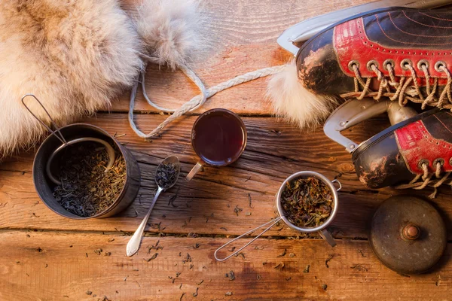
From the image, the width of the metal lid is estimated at 9.9cm.
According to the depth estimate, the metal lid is 63.9cm from the camera.
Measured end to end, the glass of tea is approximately 9.9cm.
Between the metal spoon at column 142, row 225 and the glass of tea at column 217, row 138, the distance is 14.6cm.
